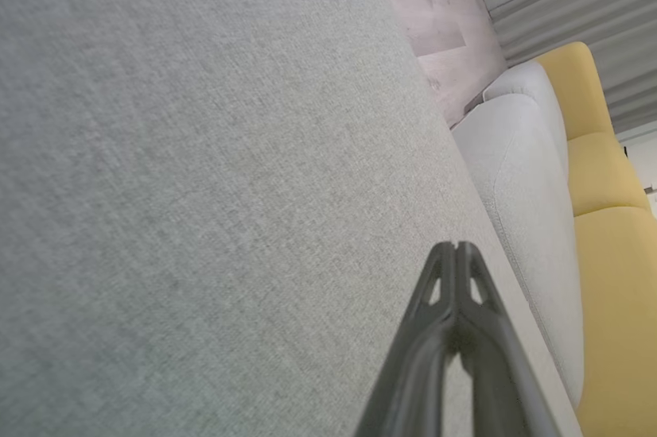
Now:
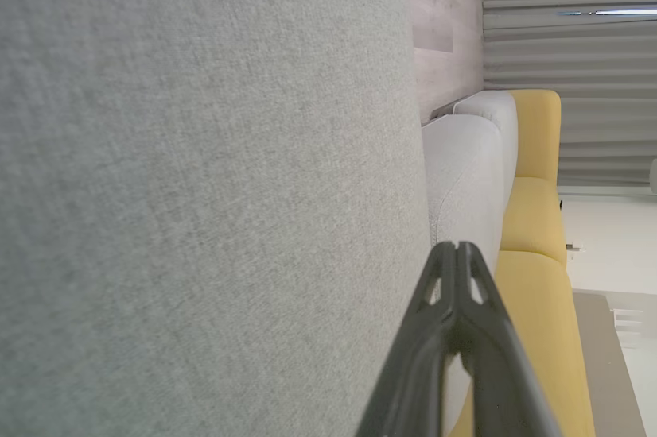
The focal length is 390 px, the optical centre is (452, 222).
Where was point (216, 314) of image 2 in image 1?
[297, 300]
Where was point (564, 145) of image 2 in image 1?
[609, 91]
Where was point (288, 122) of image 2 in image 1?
[308, 137]
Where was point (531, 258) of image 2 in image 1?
[611, 213]
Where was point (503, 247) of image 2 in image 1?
[578, 211]
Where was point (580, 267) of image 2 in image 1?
out of view
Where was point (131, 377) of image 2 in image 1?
[244, 355]
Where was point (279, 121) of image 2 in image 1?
[301, 138]
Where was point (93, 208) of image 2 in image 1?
[177, 231]
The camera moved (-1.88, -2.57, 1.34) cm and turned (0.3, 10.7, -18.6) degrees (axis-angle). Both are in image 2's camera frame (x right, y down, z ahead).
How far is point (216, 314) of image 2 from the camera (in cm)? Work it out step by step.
Match in image 1: (297, 300)
Lens distortion: small
Corrected for the turn = (297, 300) rotated by (-0.3, -10.7, 18.6) degrees = (186, 239)
Disparity in y = 239 - 314 = -75 px
Pixels from centre = 239 - 222 = 17 px
Depth = (focal length * move down - pixels from centre * move ahead) / disparity = (390 * (-2.57) - 17 * 1.34) / (-75) = (-1002.3 - 22.78) / (-75) = -1025.08 / (-75) = 13.7 cm
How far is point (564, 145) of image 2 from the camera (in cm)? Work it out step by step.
Match in image 1: (609, 91)
Lens distortion: small
Corrected for the turn = (609, 91) rotated by (-0.3, -10.7, 18.6) degrees = (561, 143)
Disparity in x = 561 - 564 = -3 px, too small to triangulate
Depth by eye ~ 355.3 cm
